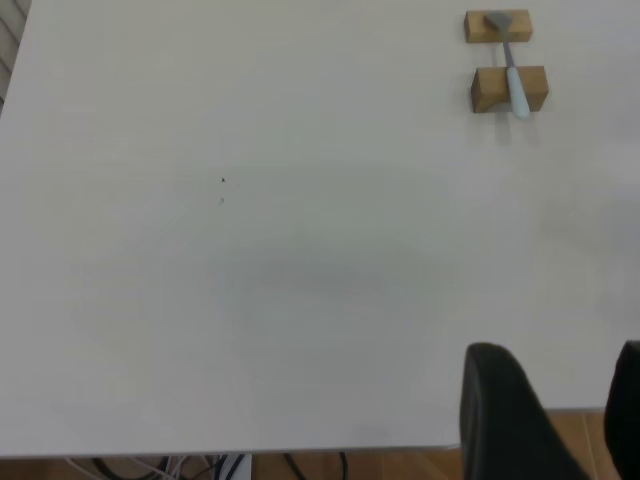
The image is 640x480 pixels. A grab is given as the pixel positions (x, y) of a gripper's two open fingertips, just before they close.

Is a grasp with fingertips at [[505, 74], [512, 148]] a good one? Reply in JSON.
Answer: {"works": true}

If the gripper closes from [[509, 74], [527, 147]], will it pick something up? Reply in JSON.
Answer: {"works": true}

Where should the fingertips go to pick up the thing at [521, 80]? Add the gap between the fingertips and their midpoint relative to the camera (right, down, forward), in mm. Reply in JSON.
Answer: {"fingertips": [[466, 109], [551, 103]], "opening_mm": 76, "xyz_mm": [164, -127, 555]}

